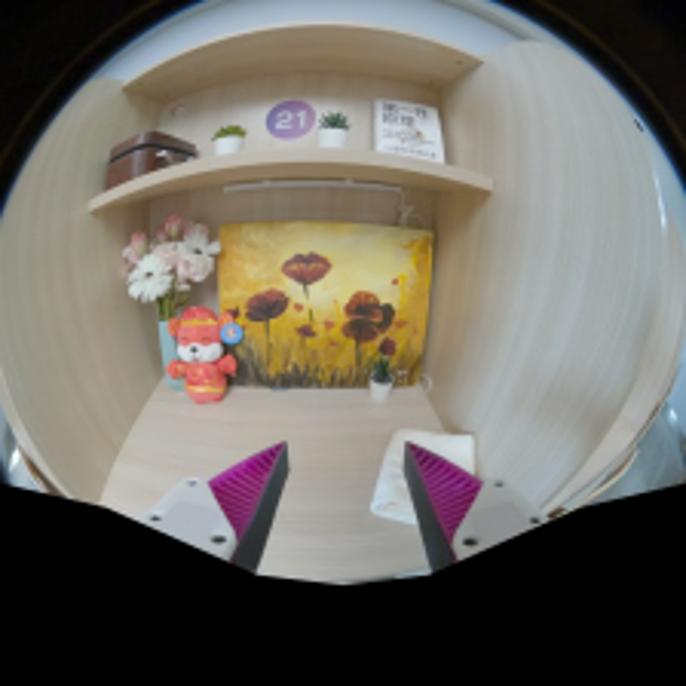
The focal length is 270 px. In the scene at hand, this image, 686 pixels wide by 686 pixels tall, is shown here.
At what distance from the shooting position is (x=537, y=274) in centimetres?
27.3

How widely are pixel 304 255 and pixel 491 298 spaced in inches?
15.16

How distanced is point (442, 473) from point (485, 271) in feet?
1.283

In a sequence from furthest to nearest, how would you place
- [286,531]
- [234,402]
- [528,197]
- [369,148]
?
[234,402] → [369,148] → [286,531] → [528,197]

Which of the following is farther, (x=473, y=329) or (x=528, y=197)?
(x=473, y=329)

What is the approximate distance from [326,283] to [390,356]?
0.769ft

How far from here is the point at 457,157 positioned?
0.406 meters

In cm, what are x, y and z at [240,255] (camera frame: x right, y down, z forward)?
(-22.9, -19.2, 54.4)

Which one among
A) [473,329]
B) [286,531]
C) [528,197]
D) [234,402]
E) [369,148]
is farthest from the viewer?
[234,402]

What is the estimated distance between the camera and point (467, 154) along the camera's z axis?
0.372 m

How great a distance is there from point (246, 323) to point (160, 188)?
0.363m

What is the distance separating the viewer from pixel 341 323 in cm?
61.0

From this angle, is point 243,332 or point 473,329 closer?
point 473,329

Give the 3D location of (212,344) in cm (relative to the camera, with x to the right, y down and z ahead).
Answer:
(-28.6, 0.5, 53.9)

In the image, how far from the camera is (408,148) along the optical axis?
1.404 feet

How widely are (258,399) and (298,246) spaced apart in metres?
0.366

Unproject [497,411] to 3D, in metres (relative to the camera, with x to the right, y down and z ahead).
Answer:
(0.246, 0.111, 0.367)

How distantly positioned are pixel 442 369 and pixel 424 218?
35.5cm

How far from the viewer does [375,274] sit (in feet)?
1.905

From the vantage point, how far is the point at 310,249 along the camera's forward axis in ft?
1.816

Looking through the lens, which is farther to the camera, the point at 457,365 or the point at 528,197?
the point at 457,365

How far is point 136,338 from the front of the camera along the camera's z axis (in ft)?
1.701

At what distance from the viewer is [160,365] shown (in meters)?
0.641
